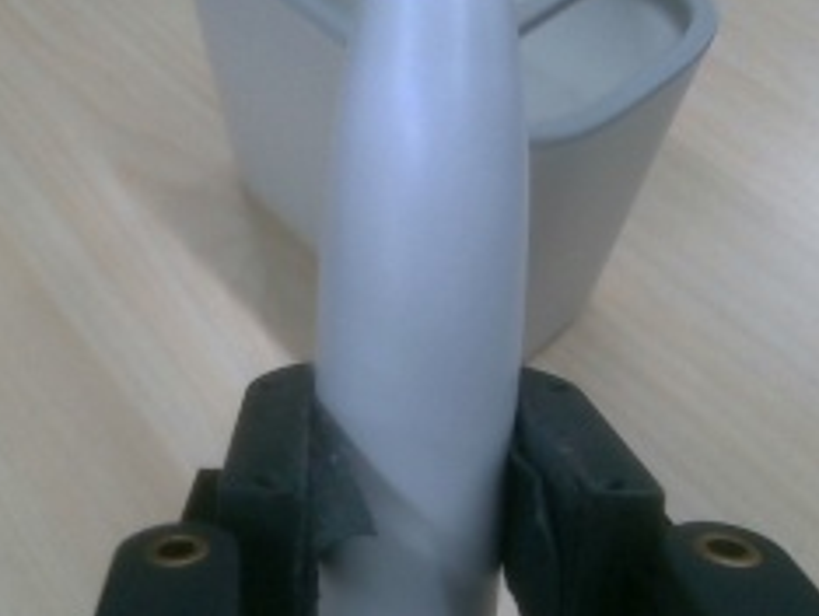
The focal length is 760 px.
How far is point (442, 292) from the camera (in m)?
0.08
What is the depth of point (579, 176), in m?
0.18
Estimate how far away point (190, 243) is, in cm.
29.5
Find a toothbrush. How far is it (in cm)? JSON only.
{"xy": [418, 306], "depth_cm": 8.3}
